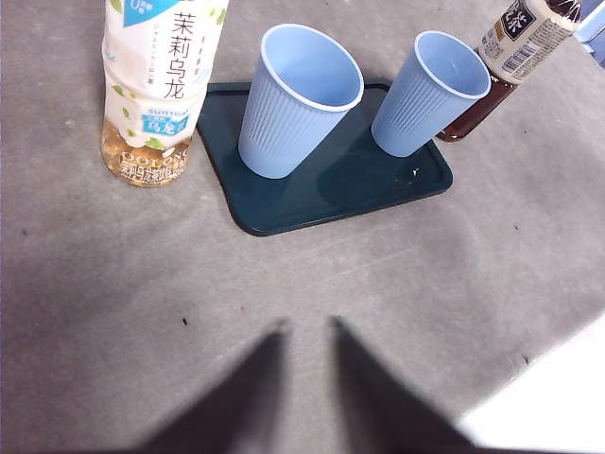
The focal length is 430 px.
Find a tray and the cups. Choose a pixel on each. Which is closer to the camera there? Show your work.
Tray: pixel (350, 179), depth: about 43.0 cm
Cups: pixel (299, 99), depth: about 29.4 cm
Comparison: 29.4 < 43.0
Closer to the camera: cups
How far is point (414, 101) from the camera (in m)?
0.404
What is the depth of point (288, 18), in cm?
52.1
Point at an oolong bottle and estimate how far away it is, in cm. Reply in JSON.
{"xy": [156, 86], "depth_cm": 24.9}
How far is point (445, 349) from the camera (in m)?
0.384
